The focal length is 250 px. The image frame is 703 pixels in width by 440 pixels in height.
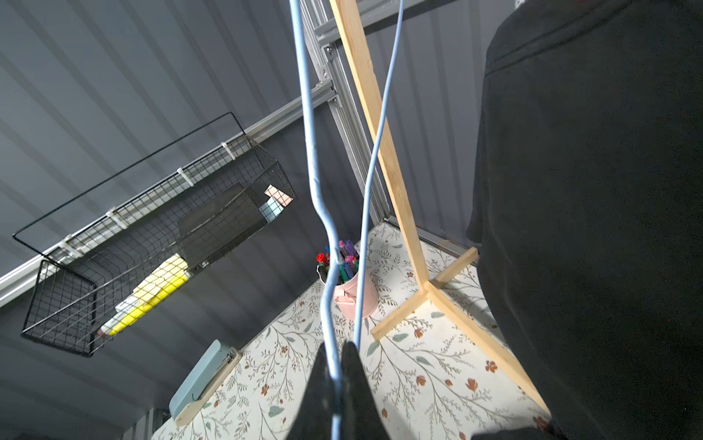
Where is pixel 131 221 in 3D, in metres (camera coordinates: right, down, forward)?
(-0.358, 0.009, 0.421)

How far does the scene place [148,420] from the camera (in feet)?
1.781

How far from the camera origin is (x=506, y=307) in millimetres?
254

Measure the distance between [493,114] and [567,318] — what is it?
16.0cm

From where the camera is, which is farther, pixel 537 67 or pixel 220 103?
pixel 220 103

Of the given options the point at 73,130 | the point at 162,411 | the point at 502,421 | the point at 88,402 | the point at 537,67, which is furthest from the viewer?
the point at 162,411

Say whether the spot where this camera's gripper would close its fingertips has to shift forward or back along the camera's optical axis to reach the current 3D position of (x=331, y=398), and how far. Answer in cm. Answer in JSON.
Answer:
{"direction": "back", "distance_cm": 2.8}

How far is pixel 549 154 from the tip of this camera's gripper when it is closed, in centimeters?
17.8

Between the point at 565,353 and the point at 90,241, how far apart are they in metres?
0.624

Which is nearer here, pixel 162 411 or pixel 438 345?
pixel 438 345

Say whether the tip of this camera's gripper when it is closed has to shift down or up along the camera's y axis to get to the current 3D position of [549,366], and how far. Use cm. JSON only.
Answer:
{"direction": "down", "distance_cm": 7.2}

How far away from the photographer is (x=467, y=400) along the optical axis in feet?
1.169

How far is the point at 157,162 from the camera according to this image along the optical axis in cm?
43.8

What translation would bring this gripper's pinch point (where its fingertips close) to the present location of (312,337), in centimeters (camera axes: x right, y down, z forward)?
(-6.3, 19.4, 43.8)

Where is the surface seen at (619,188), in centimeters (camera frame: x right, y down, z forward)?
(13.7, -1.3, 12.1)

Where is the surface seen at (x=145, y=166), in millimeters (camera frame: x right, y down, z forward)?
(-341, -81, 431)

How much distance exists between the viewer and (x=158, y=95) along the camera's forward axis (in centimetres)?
41.5

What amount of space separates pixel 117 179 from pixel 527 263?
1.922ft

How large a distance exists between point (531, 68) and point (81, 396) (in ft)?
2.700

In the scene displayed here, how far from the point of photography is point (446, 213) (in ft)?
1.809

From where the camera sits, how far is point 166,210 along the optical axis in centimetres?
45.1

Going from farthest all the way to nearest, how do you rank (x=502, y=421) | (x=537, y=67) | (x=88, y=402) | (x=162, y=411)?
(x=162, y=411) > (x=88, y=402) > (x=502, y=421) > (x=537, y=67)

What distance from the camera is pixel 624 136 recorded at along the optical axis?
111 millimetres

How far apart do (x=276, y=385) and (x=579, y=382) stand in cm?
47.0

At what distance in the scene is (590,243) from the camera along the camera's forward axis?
0.153m

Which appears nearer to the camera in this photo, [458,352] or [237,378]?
[458,352]

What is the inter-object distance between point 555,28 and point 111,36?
0.541 meters
